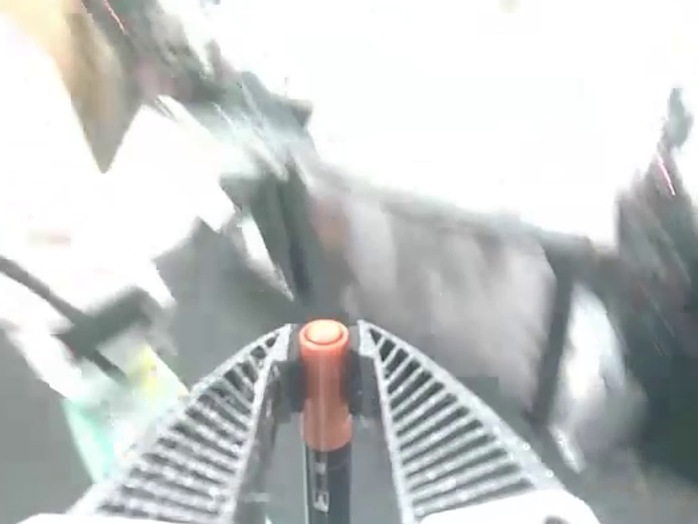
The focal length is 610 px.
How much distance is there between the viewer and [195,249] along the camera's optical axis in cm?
75.2

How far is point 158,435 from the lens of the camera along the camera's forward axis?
0.305 feet

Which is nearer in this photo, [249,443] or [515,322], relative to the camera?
[249,443]

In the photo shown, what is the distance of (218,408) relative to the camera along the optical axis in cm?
9.9

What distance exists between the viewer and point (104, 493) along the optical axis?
82 mm

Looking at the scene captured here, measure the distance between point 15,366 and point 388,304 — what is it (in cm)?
38.7

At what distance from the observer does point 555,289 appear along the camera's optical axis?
0.61 meters

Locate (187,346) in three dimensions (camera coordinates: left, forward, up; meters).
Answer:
(0.151, 0.578, -0.080)

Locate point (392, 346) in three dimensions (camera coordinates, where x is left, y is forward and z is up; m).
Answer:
(-0.009, 0.121, -0.017)

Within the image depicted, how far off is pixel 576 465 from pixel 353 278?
0.33 meters

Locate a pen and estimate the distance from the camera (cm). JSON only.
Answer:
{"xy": [326, 389], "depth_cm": 12.3}

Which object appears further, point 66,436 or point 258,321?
point 258,321

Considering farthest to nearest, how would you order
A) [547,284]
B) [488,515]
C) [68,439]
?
[547,284], [68,439], [488,515]

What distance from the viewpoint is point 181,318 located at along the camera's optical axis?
2.025ft

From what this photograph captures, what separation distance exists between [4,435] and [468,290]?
44.4 centimetres

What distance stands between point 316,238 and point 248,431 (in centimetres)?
66.3

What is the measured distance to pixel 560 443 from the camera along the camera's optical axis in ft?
1.77

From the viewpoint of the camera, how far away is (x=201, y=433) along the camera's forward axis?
0.308 ft
